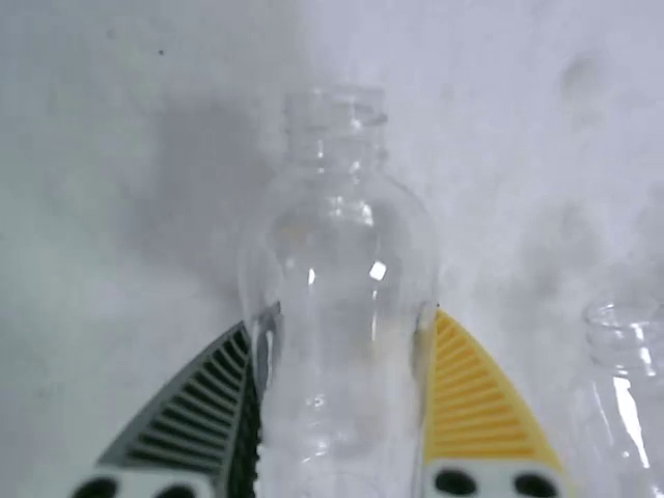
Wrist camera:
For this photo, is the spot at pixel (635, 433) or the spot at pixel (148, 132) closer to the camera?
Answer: Going with the spot at pixel (148, 132).
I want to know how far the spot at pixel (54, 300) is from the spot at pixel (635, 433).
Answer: The distance is about 0.180 m.
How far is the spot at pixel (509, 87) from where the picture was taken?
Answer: It's 0.126 m away.
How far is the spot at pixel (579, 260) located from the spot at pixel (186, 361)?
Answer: Straight line: 0.118 m.
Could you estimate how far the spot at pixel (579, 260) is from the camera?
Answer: It's 0.137 m away.
